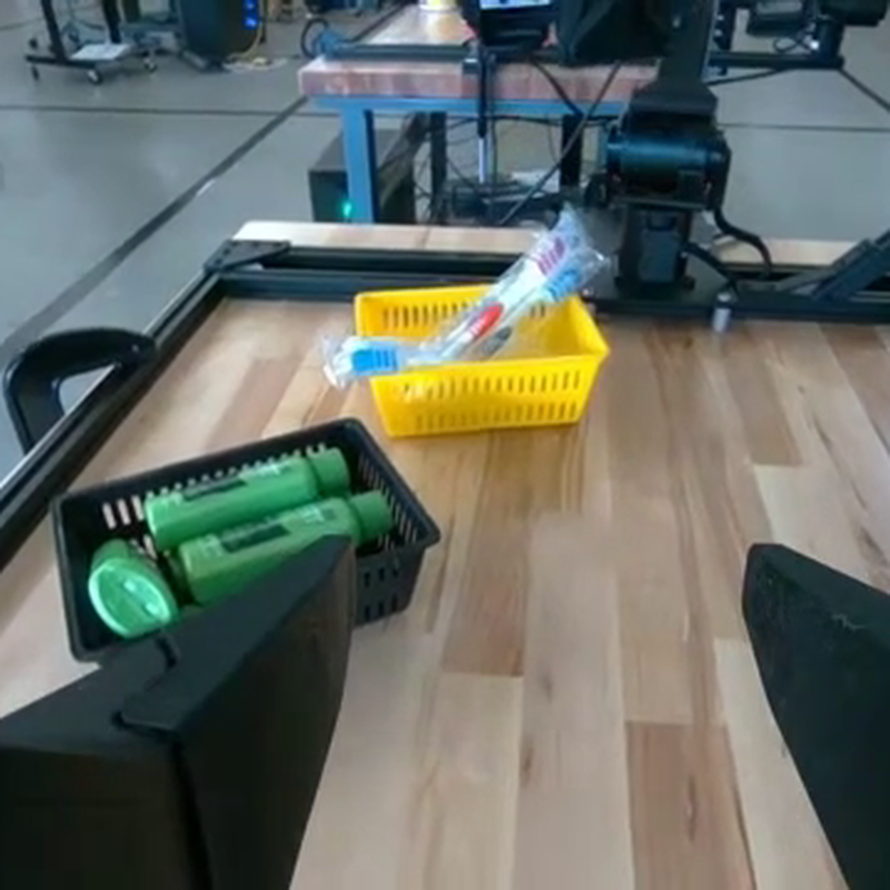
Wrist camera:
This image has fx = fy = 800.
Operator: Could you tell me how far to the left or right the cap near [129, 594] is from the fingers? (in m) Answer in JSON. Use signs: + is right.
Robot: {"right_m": -0.151}
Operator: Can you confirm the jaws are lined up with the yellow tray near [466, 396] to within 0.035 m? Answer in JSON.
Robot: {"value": false}
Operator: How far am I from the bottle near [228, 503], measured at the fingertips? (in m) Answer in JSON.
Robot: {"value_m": 0.300}
